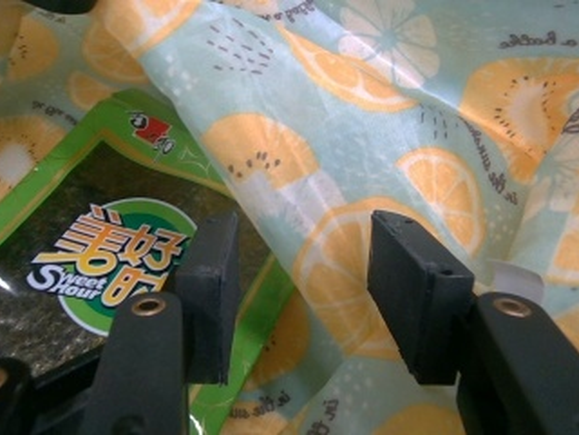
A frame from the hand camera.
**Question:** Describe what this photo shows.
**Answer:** A black two-fingered gripper is open above a shiny, pale blue-green fabric printed with orange fruit slices and small writing. On the left, a green-edged snack packet with a dark see-through middle lies partly covered by a fold of the fabric. The packet has Chinese characters and the words "Sweet Hour" on it.

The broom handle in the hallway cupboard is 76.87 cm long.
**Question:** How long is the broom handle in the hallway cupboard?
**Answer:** The broom handle is 76.87 cm long.

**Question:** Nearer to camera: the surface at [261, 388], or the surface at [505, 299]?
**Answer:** The surface at [505, 299].

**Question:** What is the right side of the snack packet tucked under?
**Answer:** A fold of the fruit-print cloth

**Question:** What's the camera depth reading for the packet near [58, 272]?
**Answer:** Roughly 12.6 cm.

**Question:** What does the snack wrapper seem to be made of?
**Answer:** Thin, glossy plastic

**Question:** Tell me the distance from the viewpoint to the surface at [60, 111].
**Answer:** Roughly 17.0 cm.

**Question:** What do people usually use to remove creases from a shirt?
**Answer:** An iron

